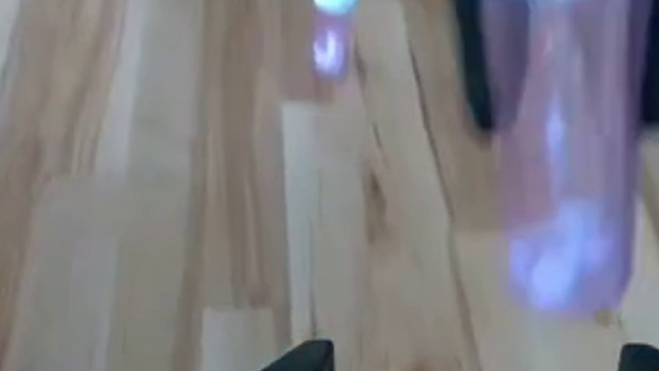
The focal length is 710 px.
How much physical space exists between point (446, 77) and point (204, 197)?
0.184 m

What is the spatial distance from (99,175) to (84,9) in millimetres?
141

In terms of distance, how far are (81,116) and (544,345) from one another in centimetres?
29.5

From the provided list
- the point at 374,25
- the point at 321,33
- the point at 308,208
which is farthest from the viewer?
the point at 374,25

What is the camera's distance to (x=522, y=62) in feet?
0.476

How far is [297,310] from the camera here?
366 millimetres

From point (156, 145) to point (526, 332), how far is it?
237mm

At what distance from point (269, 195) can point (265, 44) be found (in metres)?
0.124

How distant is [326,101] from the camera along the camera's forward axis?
0.460m

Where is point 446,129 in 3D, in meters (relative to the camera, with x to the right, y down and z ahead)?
(0.076, -0.035, 0.452)

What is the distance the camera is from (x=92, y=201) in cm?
40.1

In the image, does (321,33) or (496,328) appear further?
(321,33)

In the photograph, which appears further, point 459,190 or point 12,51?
point 12,51

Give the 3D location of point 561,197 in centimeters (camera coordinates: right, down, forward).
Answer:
(5.2, 0.3, 15.3)

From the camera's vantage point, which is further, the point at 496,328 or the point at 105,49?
the point at 105,49

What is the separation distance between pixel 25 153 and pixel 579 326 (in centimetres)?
32.1

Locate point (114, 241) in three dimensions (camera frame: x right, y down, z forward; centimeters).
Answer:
(-11.1, 3.0, 38.7)

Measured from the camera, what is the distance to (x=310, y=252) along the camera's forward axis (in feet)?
1.275

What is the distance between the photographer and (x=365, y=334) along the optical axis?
1.181 ft

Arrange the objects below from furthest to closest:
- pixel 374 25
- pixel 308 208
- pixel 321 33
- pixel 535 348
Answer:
pixel 374 25, pixel 321 33, pixel 308 208, pixel 535 348

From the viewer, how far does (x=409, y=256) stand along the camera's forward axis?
39.1cm

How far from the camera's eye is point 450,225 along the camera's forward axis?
0.406m

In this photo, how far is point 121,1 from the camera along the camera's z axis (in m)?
0.504
